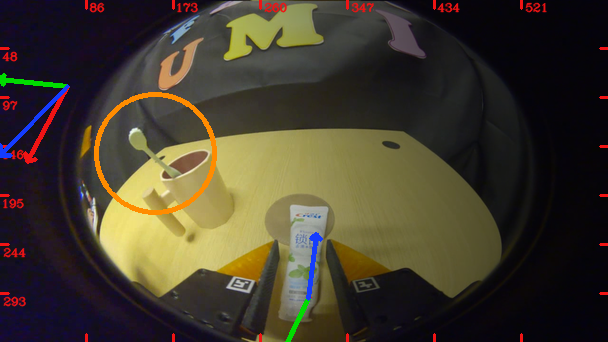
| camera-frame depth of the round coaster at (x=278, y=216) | 20.4cm |
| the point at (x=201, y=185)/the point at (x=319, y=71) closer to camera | the point at (x=201, y=185) |
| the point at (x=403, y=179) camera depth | 25.5cm |
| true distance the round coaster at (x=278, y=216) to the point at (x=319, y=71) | 45.4cm |
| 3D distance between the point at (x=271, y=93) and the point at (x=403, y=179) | 45.6cm |
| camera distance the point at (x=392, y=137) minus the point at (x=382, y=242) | 27.6cm |
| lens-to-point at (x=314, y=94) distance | 41.1cm |
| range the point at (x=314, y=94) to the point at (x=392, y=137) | 29.9cm |
